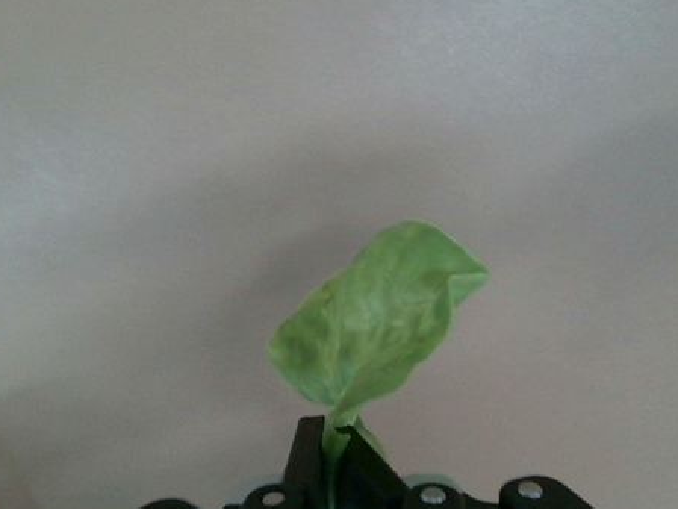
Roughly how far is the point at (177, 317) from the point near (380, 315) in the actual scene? 25.5cm.
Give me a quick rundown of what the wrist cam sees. A green leafy piece is held upright between the black gripper jaws at the bottom of the frame. Behind it is a plain greyish-beige surface with soft shadows. Nothing else stands out in view.
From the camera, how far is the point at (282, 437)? 41.5cm.
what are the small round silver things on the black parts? Metal screws or pins
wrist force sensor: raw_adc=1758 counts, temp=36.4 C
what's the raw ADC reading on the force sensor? 1758 counts
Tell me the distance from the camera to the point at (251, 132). 36.0cm.
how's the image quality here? It's a bit soft and grainy, with dim, muted lighting.
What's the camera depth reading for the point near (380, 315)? 17.7cm.
